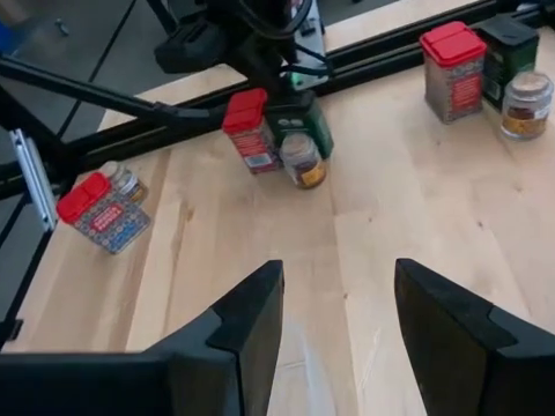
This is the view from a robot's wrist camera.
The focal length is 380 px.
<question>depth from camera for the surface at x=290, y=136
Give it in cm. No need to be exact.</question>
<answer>41 cm</answer>
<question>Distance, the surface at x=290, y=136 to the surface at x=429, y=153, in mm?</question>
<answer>152 mm</answer>
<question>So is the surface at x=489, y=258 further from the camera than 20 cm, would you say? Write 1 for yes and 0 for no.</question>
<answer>1</answer>
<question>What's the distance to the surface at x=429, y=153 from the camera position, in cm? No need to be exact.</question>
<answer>40 cm</answer>
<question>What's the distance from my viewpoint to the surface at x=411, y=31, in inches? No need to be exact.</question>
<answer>20 in</answer>
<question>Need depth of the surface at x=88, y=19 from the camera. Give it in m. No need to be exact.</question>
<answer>4.16 m</answer>
